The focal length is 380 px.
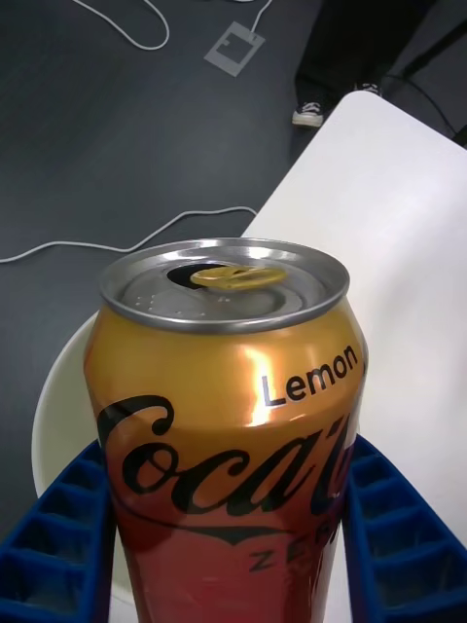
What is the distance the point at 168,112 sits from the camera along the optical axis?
147.1cm

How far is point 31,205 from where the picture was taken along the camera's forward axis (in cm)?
132.8

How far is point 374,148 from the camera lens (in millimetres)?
602

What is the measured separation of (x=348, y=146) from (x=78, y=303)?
1.001 m

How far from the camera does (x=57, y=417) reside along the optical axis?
248 millimetres

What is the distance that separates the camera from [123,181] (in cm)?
138.6

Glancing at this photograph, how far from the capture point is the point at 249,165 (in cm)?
145.6

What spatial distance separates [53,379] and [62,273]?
1165 millimetres

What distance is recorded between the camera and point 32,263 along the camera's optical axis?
128.7cm

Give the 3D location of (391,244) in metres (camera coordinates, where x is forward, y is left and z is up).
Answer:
(0.561, -0.235, 0.101)

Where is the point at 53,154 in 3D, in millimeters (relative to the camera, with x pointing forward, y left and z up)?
(1379, 647, 579)

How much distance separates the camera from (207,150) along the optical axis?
1452mm

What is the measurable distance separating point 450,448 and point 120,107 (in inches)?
60.38

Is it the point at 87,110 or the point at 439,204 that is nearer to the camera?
the point at 439,204

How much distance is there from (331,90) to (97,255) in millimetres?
1073

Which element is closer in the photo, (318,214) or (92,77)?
(318,214)

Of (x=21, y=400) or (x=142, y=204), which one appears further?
(x=142, y=204)
